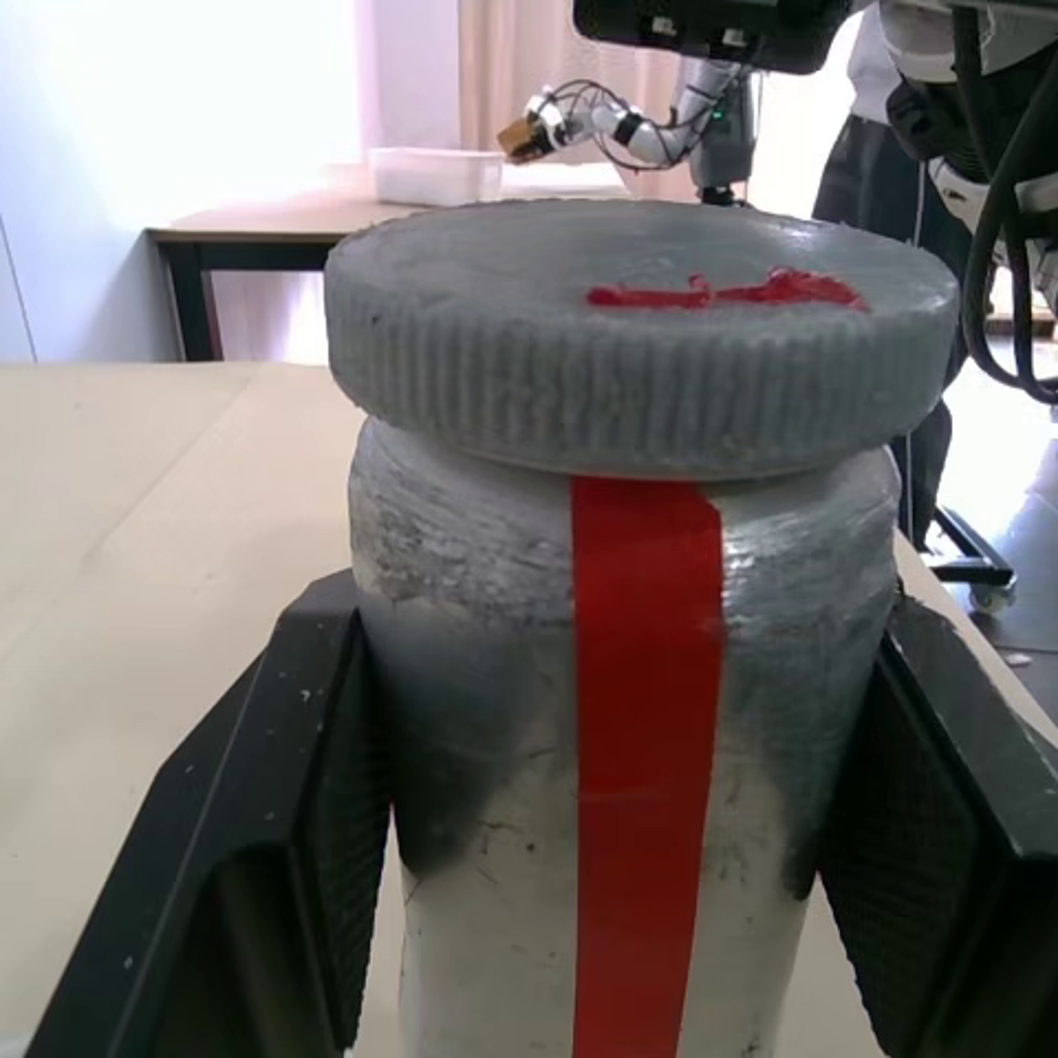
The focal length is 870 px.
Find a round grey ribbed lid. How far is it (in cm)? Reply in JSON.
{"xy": [468, 340], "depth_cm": 5.7}
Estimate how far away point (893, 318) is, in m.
0.06
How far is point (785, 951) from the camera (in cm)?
8.3
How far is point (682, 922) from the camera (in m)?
0.07
